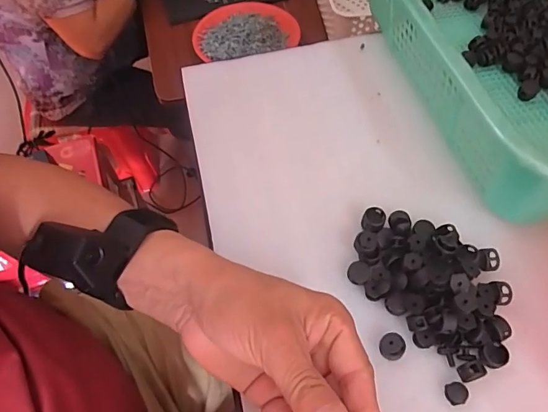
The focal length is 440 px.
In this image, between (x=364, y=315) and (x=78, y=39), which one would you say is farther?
(x=78, y=39)

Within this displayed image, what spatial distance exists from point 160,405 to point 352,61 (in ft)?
1.318

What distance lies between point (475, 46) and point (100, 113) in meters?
0.871

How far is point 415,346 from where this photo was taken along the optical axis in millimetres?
308

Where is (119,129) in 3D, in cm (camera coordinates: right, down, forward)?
(-38.8, -19.1, 110.1)

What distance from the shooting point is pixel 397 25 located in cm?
44.6

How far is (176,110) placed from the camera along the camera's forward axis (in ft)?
3.517

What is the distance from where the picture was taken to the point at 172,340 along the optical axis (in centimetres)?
45.9

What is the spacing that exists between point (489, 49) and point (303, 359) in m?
0.386

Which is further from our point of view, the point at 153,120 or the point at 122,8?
the point at 153,120

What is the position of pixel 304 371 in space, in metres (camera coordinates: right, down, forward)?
(0.015, 0.085, 0.223)

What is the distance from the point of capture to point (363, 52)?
48.0cm

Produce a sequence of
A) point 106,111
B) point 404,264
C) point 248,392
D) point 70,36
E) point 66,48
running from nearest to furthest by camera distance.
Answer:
point 248,392, point 404,264, point 70,36, point 66,48, point 106,111

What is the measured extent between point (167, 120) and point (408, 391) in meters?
0.926

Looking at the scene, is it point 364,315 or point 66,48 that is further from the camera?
point 66,48

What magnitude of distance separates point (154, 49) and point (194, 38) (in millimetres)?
81

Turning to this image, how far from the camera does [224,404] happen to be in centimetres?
48.2

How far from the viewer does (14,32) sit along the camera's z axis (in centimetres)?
87.5

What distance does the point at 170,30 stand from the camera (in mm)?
868

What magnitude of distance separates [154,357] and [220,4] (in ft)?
2.420

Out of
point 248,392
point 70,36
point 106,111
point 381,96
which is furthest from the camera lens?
point 106,111

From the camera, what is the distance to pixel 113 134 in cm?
110.6

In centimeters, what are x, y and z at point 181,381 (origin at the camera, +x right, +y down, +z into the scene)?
(-9.6, 18.2, 45.6)
